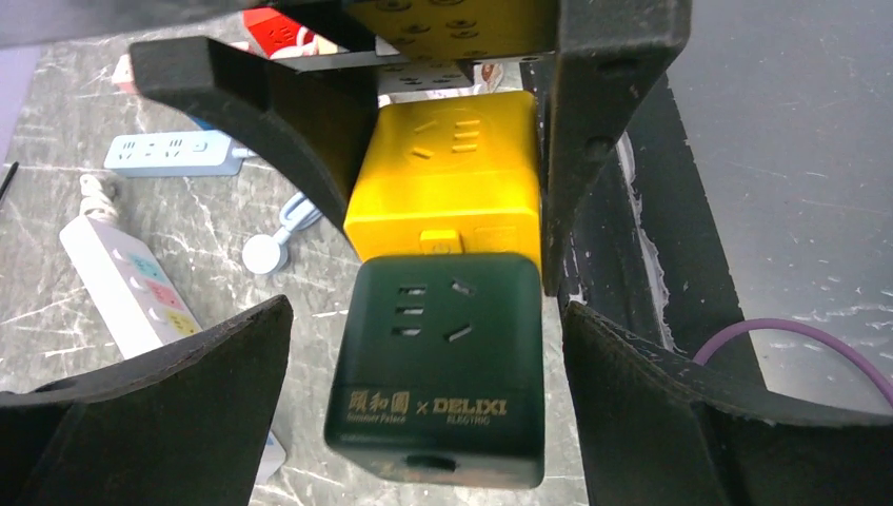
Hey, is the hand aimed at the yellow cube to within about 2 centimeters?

no

